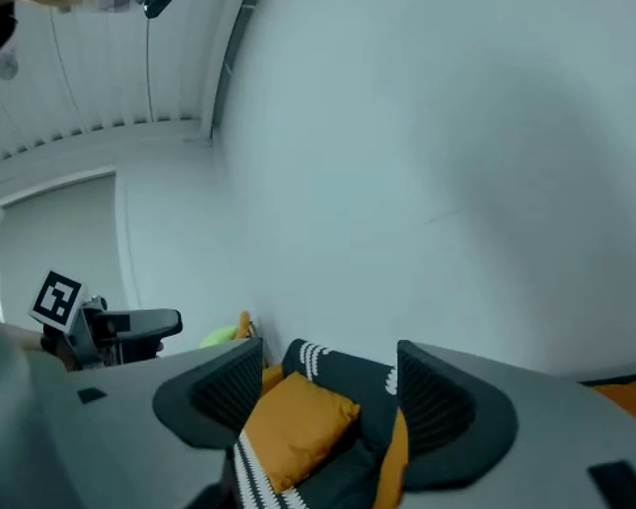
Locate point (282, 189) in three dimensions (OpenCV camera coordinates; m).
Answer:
(-0.158, -0.286, 0.847)

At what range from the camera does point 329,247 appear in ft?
2.12

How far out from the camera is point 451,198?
307 mm

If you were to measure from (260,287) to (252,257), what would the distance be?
23.9cm

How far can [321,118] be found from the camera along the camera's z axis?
53.6 centimetres

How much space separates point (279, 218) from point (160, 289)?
1258 millimetres

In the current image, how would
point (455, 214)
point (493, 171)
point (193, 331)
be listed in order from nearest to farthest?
1. point (493, 171)
2. point (455, 214)
3. point (193, 331)

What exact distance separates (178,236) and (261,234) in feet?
2.98

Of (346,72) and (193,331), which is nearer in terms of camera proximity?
(346,72)

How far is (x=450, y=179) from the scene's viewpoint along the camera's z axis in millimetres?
300

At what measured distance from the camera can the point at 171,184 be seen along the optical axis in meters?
1.56

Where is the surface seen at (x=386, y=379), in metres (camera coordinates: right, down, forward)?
(0.191, 0.360, 0.495)

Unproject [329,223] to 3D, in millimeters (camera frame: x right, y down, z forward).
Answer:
(37, -98, 621)

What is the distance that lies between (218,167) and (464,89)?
2067mm

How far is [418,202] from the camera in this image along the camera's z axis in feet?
1.20

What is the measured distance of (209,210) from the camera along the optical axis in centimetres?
168.5

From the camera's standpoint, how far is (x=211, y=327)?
4.887 ft

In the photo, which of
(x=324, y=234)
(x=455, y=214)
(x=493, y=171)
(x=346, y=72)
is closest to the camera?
(x=493, y=171)

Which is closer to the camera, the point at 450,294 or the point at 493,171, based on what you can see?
the point at 493,171

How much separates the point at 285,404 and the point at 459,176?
95.2cm

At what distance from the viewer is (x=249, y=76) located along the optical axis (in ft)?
3.09

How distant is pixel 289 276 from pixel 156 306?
4.036 ft
